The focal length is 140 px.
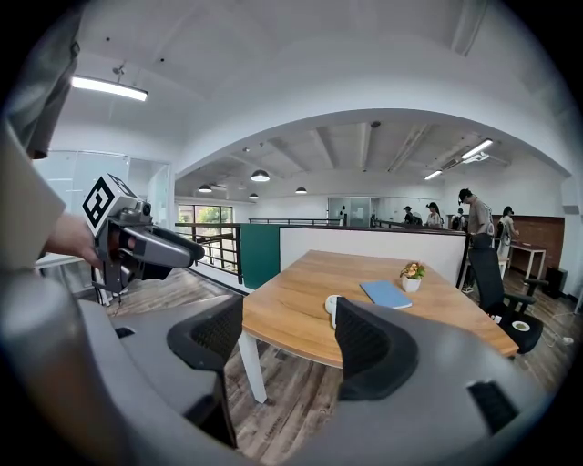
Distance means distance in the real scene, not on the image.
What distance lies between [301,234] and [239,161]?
540.3 cm

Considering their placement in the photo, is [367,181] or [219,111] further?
[367,181]

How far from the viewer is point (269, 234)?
5.046 ft

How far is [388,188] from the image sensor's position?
18.569 ft

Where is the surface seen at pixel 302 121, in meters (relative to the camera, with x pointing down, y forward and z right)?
(-1.213, 1.305, 0.108)

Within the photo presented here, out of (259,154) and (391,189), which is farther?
(391,189)

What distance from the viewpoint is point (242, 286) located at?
187.5cm

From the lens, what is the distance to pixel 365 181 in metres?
6.085

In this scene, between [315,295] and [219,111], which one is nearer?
[315,295]

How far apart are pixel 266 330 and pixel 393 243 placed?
1.151 metres

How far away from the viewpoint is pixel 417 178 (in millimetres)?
4849

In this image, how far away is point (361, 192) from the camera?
621.5 centimetres

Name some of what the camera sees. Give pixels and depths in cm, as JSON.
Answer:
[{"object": "white fan", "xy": [331, 307], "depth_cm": 41.9}]

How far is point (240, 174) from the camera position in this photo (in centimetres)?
619.9

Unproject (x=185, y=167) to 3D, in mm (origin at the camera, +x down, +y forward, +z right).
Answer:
(-1354, 2366, -2320)

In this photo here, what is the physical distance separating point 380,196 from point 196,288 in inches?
293.23

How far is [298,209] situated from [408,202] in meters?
5.452

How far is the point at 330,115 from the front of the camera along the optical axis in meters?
1.165
